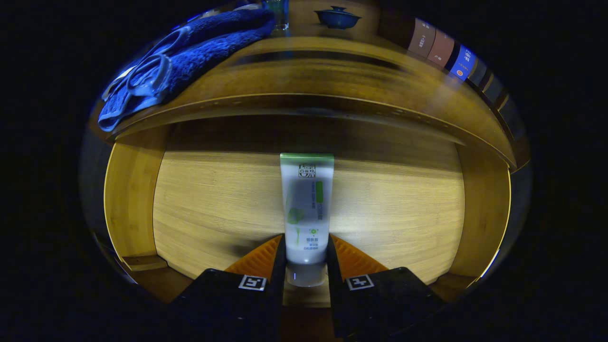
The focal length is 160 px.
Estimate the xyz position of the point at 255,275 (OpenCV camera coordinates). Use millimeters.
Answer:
(-31, 68, 72)

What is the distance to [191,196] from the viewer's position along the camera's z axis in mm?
160

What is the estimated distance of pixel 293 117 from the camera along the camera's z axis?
166mm

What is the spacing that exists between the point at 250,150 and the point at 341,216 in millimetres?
129

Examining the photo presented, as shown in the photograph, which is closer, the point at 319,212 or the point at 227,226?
the point at 319,212

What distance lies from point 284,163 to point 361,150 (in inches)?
3.74

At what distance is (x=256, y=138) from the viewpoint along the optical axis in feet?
0.546

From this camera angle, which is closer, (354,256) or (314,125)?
(354,256)

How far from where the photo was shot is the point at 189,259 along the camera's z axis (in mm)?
146

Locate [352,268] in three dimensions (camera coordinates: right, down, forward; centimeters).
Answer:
(3.0, 6.8, 8.2)

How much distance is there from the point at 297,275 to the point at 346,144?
0.162 meters

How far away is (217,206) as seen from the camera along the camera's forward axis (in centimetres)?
15.8

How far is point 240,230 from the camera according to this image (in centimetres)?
15.3

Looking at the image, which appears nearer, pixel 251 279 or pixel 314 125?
pixel 251 279

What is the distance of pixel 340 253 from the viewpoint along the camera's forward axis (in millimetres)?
106

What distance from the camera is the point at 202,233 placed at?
0.497 ft

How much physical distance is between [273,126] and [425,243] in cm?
25.9

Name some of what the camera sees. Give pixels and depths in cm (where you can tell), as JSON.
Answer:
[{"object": "dark lidded bowl", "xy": [337, 17]}, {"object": "blue towel", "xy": [199, 52]}, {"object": "countertop", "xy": [332, 71]}, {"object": "white tube", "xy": [306, 204], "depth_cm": 11.4}, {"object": "pulled-open drawer", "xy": [133, 199]}]
